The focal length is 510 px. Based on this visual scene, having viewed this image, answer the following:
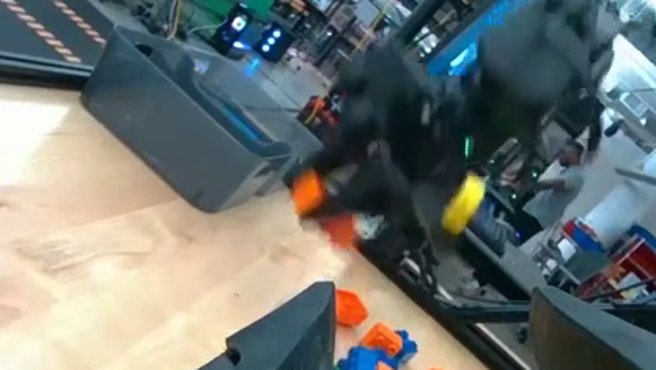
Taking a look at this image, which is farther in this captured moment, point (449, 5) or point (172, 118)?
point (449, 5)

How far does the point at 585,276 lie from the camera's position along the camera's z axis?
14.196 feet

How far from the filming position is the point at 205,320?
392 mm

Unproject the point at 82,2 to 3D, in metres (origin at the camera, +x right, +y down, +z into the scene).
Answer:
(-1.624, -1.209, 3.688)

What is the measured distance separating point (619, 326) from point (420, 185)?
0.280 m

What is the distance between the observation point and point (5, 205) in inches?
13.96

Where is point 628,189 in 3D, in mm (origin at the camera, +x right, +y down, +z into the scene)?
(2818, 37, 4517)

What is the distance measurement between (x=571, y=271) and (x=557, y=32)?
4.618 m

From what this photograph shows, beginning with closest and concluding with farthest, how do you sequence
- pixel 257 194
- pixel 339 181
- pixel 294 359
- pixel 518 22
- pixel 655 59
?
pixel 294 359, pixel 518 22, pixel 339 181, pixel 257 194, pixel 655 59

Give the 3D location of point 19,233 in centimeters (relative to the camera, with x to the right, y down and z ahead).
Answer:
(-19.4, 3.2, 34.2)

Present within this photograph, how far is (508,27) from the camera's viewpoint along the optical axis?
31.8cm

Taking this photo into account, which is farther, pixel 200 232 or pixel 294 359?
pixel 200 232

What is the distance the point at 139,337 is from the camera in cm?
33.4

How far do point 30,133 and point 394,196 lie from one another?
0.301 metres

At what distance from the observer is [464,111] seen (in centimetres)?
37.1

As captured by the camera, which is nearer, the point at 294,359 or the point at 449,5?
the point at 294,359

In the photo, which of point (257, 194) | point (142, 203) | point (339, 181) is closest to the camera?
point (339, 181)

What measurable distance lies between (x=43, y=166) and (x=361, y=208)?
0.247m

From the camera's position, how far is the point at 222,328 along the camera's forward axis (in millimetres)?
399

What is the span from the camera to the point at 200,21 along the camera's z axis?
4.794 meters

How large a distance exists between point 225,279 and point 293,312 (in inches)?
14.96

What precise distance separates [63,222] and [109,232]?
3.4 centimetres

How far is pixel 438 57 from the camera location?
4.254 ft
